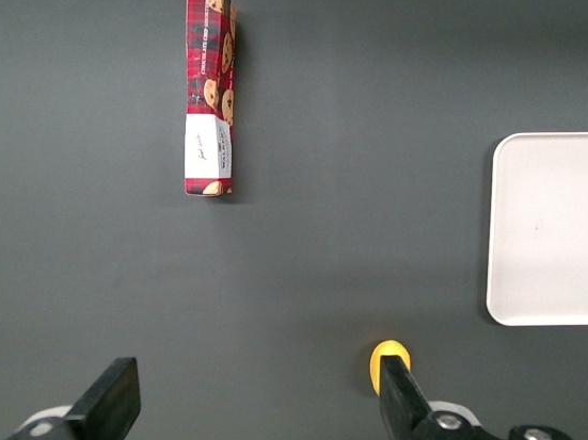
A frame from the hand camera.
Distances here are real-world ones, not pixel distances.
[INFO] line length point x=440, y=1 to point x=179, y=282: 0.511 m
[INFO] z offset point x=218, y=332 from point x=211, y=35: 0.124 m
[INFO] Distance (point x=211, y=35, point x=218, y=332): 0.387 m
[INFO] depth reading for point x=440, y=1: 0.541 m
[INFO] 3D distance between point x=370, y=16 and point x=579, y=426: 0.655 m
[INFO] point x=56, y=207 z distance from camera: 0.560 m
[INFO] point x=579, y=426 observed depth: 0.609 m
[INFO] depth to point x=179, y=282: 0.575 m
